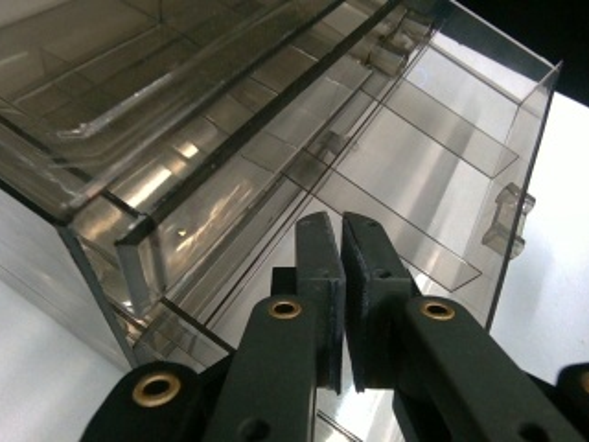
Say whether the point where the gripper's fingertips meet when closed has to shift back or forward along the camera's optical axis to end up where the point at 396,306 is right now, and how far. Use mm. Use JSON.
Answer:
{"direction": "back", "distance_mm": 38}

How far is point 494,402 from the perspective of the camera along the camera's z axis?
0.164 feet

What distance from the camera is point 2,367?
0.435ft

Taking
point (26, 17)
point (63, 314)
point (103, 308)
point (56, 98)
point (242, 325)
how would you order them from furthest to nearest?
point (26, 17) → point (56, 98) → point (242, 325) → point (63, 314) → point (103, 308)

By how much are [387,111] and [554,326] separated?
147mm

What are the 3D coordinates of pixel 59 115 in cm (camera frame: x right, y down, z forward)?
(-11.0, -5.0, 18.8)

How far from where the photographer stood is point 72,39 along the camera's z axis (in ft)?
0.706

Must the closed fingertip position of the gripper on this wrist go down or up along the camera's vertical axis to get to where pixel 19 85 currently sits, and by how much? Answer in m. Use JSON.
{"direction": "up", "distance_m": 0.072}

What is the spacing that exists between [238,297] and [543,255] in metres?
0.163

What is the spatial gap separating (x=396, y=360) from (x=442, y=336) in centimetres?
1.6

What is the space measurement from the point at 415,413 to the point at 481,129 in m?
0.229

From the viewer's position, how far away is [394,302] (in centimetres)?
7.6

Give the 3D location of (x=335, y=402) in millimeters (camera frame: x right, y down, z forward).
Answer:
(16, 68, 149)

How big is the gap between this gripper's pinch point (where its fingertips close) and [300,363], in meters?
0.058

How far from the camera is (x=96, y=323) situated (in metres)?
0.095

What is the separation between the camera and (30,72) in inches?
7.78

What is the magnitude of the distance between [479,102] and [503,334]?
0.164m

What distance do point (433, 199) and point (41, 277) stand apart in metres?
0.182

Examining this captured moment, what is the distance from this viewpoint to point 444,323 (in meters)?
0.067

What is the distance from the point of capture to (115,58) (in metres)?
0.215

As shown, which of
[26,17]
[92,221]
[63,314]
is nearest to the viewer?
[92,221]

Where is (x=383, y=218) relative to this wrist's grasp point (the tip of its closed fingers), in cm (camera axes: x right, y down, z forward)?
(3.4, -0.9, 8.6)

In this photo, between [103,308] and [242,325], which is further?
[242,325]

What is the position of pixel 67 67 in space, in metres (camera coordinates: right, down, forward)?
(-0.116, -0.078, 0.204)

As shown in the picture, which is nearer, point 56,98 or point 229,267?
point 229,267

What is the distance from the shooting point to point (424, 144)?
0.235 metres

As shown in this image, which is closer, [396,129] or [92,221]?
[92,221]
